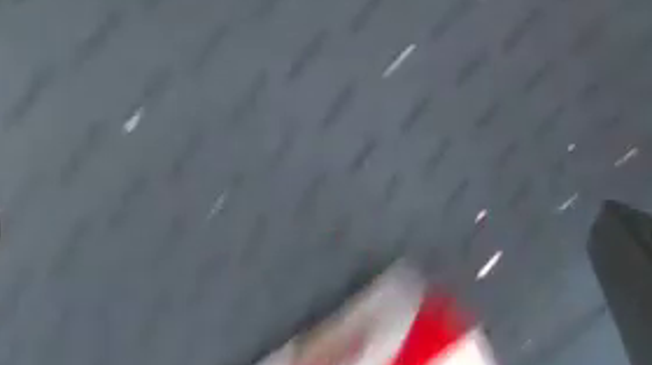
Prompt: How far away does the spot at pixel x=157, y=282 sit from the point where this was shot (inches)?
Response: The spot at pixel x=157, y=282 sits about 10.6 in away.

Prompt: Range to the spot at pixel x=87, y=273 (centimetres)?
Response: Somewhere near 25.4 cm.

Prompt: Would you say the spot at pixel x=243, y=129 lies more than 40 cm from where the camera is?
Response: no

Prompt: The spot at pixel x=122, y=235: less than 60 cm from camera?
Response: yes

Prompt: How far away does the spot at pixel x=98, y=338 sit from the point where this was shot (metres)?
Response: It's about 0.268 m away.

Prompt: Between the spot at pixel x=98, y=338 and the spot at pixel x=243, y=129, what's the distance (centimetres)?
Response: I'd say 9.1 cm.

